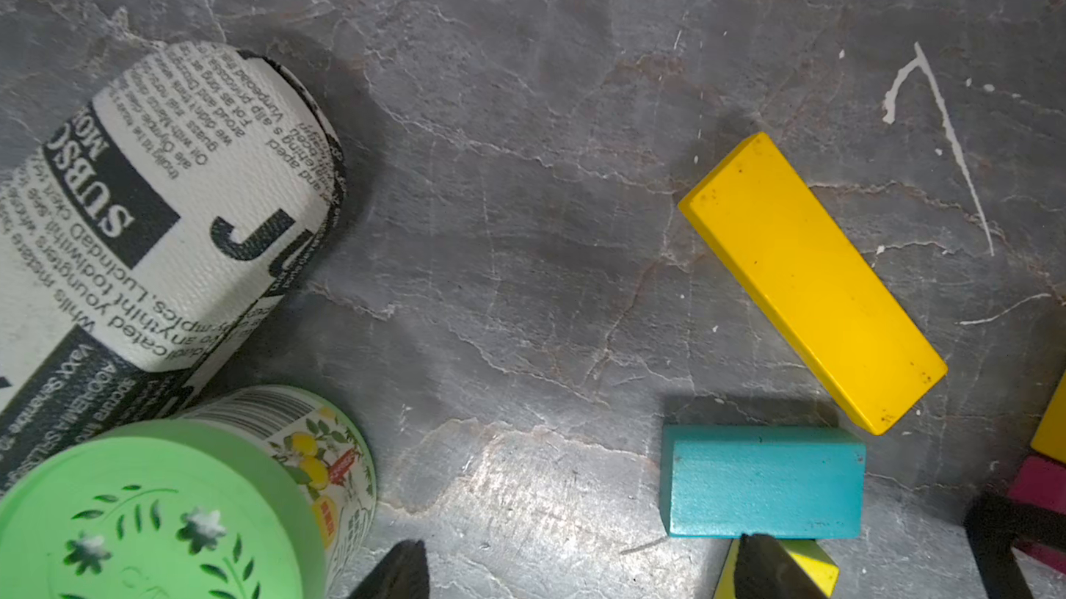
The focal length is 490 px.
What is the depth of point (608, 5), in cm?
15.3
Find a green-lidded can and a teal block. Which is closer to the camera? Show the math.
Green-lidded can: pixel (161, 553), depth ≈ 10.6 cm
Teal block: pixel (744, 479), depth ≈ 15.0 cm
Compare the depths: 10.6 < 15.0
Closer to the camera: green-lidded can
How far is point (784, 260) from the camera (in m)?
0.148
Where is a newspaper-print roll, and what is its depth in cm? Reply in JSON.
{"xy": [78, 307], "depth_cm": 11.3}
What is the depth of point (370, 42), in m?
0.150
